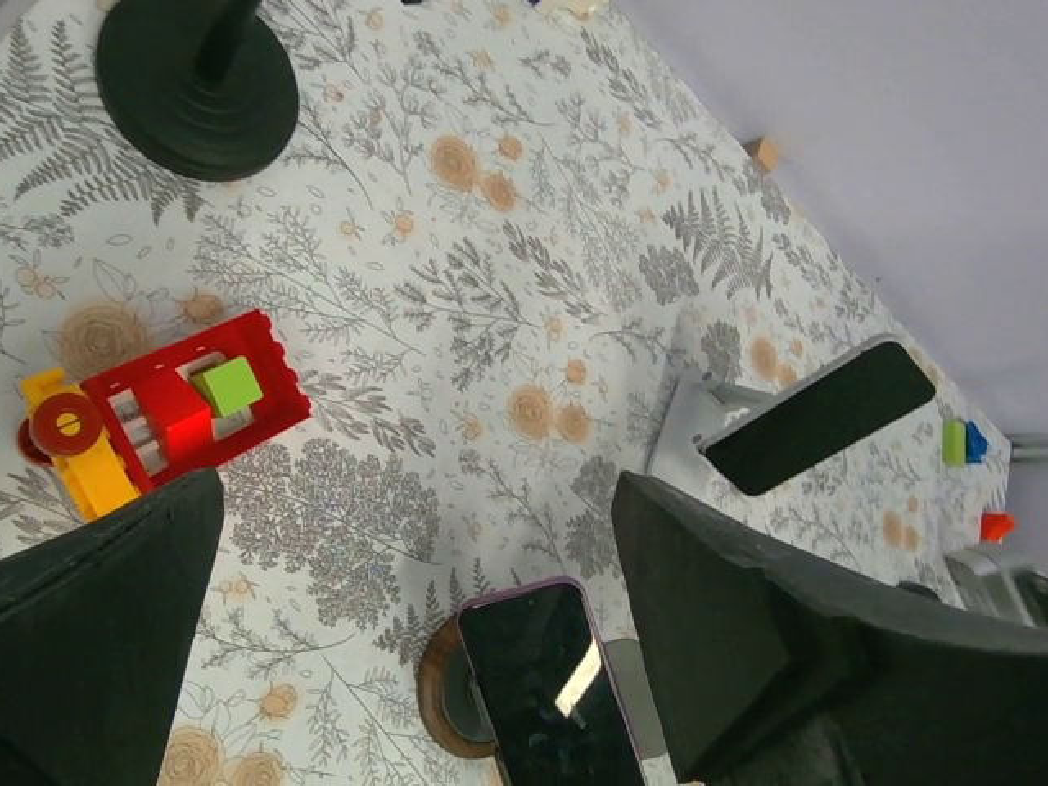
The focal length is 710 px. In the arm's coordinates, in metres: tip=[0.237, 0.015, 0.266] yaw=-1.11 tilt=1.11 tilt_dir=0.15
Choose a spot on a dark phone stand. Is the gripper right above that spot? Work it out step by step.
Dark phone stand: at (446, 683)
Spot straight below the gripper: (167, 499)
Error right in the image: about 0.165 m
Error up in the image: about -0.110 m
Image right, in the arm's axes = (cos(yaw), sin(yaw)) = (cos(-1.11), sin(-1.11)) = (0.445, -0.896)
Image up, in the arm's axes = (-sin(yaw), cos(yaw)) = (0.896, 0.445)
Move = error right * image right + error up * image up = 0.165 * (0.445, -0.896) + (-0.110) * (0.896, 0.445) = (-0.025, -0.197) m
Goal = tip + move = (0.237, 0.015) + (-0.025, -0.197) = (0.212, -0.182) m
Distance to move = sqrt((-0.025)^2 + (-0.197)^2) = 0.199 m
Lined up (within 0.02 m)? 0.199 >= 0.02, so no
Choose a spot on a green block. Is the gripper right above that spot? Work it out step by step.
Green block: at (228, 385)
Spot straight below the gripper: (167, 499)
Error right in the image: about 0.021 m
Error up in the image: about 0.058 m
Image right, in the arm's axes = (cos(yaw), sin(yaw)) = (cos(-1.11), sin(-1.11)) = (0.445, -0.896)
Image up, in the arm's axes = (-sin(yaw), cos(yaw)) = (0.896, 0.445)
Move = error right * image right + error up * image up = 0.021 * (0.445, -0.896) + 0.058 * (0.896, 0.445) = (0.061, 0.007) m
Goal = tip + move = (0.237, 0.015) + (0.061, 0.007) = (0.298, 0.022) m
Distance to move = sqrt(0.061^2 + 0.007^2) = 0.061 m
Lined up (within 0.02 m)? 0.061 >= 0.02, so no
